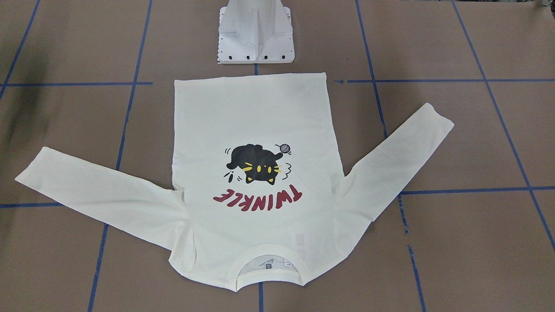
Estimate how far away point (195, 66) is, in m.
1.016
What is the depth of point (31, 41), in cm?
101.8
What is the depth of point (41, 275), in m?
0.727
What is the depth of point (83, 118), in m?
0.913
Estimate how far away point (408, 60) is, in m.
1.071
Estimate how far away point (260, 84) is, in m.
0.988
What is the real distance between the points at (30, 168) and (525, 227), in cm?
138.9
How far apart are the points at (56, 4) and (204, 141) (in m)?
0.816
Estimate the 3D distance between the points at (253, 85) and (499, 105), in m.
0.832
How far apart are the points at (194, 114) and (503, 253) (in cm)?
96.0
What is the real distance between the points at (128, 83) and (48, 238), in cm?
50.2
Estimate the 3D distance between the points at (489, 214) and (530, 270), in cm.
16.3
